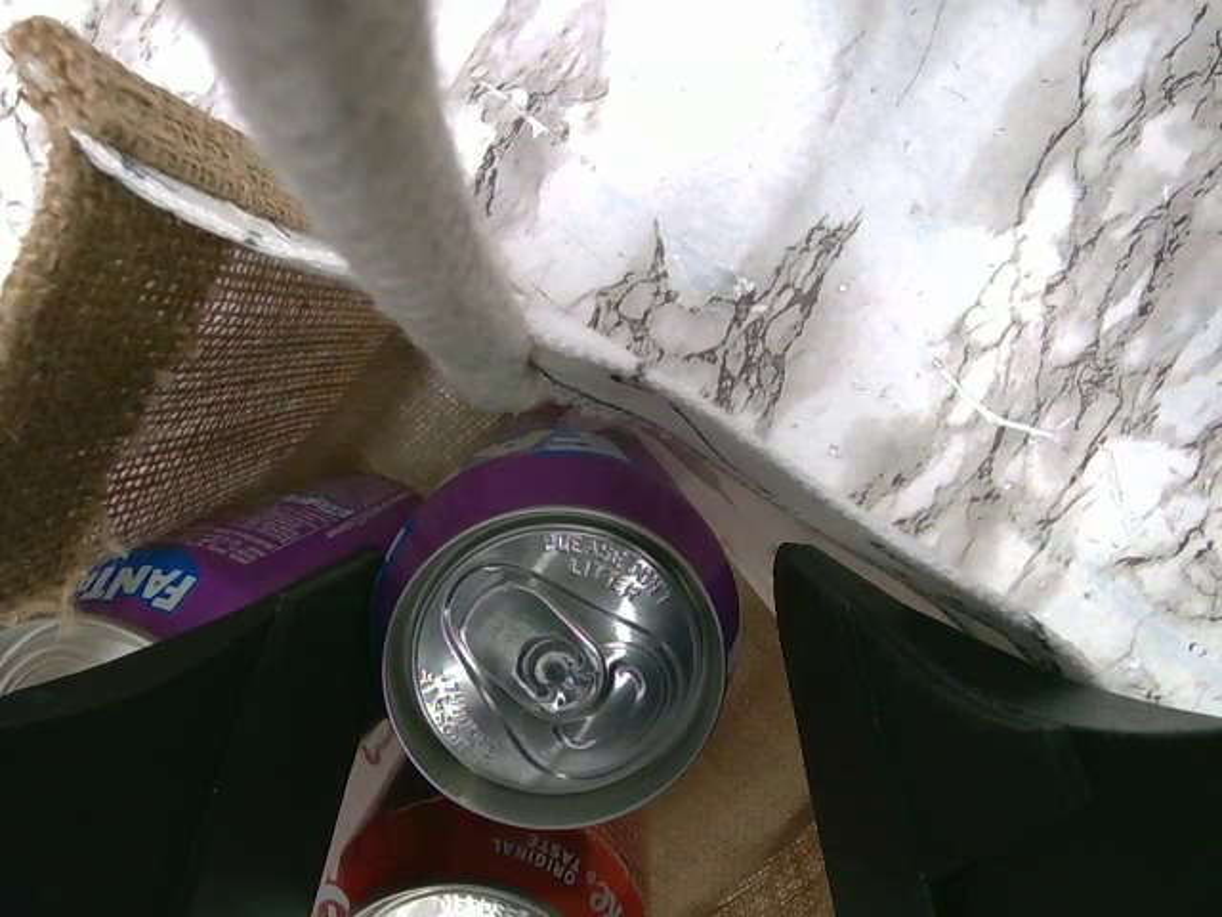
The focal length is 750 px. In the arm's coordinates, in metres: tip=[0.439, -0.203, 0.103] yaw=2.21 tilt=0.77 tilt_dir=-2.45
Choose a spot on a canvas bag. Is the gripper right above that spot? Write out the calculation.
Canvas bag: at (172, 344)
Going straight down, the gripper lands at: (581, 561)
Gap right in the image ≈ -0.051 m
Gap up in the image ≈ 0.040 m
Image right, in the arm's axes = (cos(yaw), sin(yaw)) = (cos(2.21), sin(2.21)) = (-0.597, 0.803)
Image up, in the arm's axes = (-sin(yaw), cos(yaw)) = (-0.803, -0.597)
Move = gap right × image right + gap up × image up = -0.051 × (-0.597, 0.803) + 0.040 × (-0.803, -0.597) = (-0.002, -0.065) m
Target = tip + move = (0.439, -0.203) + (-0.002, -0.065) = (0.437, -0.268) m
Distance to move = √((-0.002)² + (-0.065)²) = 0.065 m
Lined up (within 0.02 m)? 0.065 ≥ 0.02, so no
